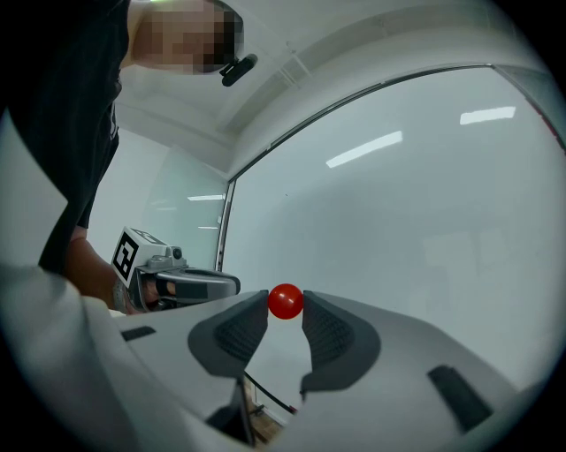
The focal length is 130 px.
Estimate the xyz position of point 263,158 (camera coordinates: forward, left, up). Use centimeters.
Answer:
(54.4, 9.2, 29.7)

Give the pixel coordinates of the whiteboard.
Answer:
[424,221]

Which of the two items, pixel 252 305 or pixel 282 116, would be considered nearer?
pixel 252 305

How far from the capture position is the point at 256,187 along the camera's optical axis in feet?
1.72

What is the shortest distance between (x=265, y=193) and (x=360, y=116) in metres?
0.37

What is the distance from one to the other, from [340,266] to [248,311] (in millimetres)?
203

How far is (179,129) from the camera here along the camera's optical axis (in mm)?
1442

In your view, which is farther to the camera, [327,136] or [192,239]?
[192,239]

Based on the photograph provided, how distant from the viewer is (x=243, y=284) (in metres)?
0.45

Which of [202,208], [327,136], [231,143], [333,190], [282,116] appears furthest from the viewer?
[231,143]

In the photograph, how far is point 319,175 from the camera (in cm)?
31.5

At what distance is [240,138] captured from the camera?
2028mm

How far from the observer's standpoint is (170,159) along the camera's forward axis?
1047 millimetres

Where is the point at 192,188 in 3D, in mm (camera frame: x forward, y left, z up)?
(1312, 1054, 430)

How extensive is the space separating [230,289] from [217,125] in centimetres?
263.8

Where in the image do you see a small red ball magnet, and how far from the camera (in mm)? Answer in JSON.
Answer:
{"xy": [286, 300], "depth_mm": 104}

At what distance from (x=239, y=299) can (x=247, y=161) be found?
1674mm

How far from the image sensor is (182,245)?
1236mm

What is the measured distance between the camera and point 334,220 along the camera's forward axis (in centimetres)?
26.5
